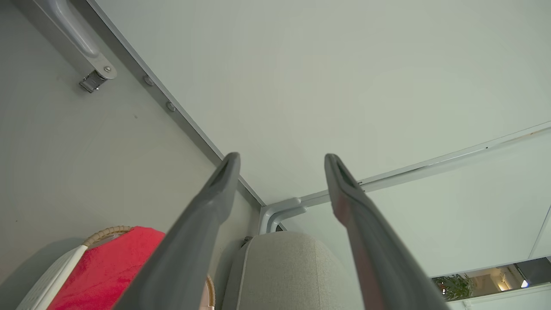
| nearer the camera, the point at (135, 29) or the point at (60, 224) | The point at (60, 224). |
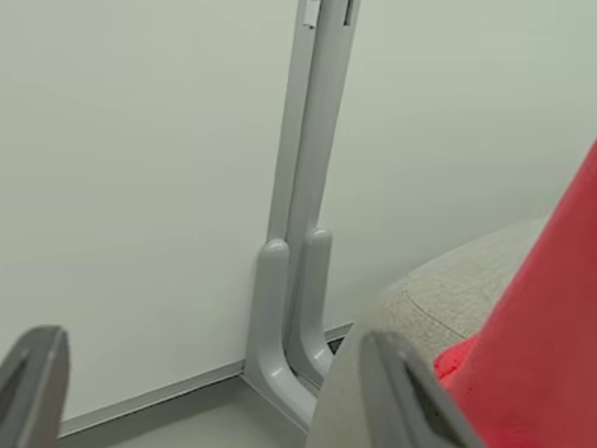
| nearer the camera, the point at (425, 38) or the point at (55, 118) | The point at (55, 118). |
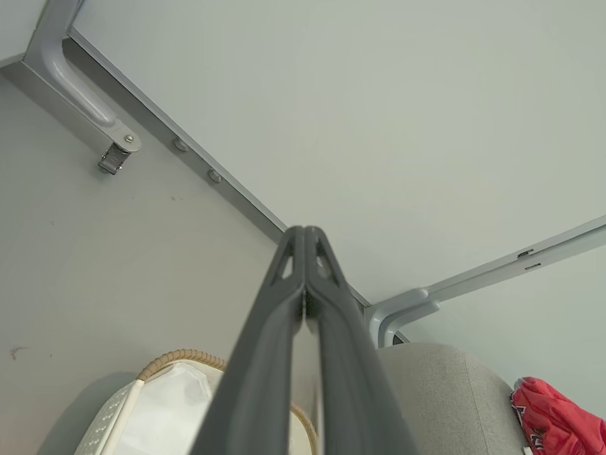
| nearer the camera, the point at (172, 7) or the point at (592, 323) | The point at (172, 7). |
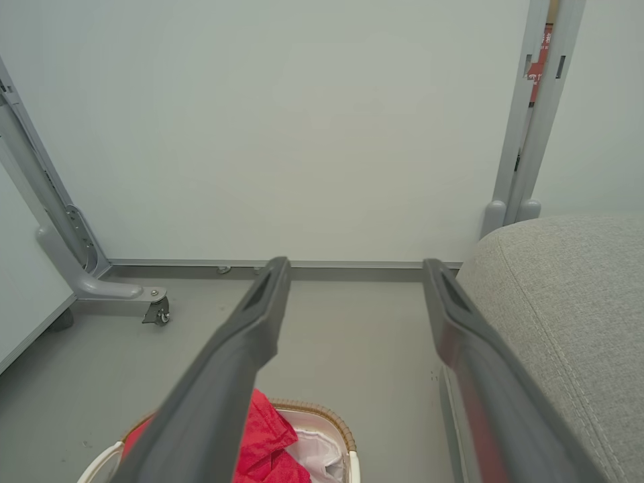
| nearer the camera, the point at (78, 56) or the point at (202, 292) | The point at (78, 56). |
